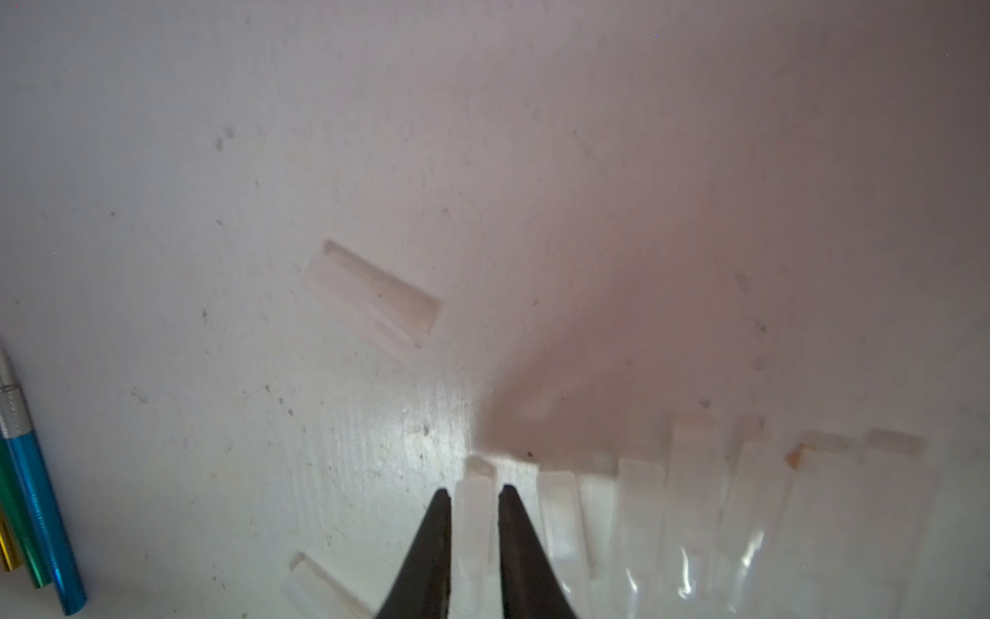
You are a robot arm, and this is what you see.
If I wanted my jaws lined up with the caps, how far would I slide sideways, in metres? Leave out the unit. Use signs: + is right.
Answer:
-0.034
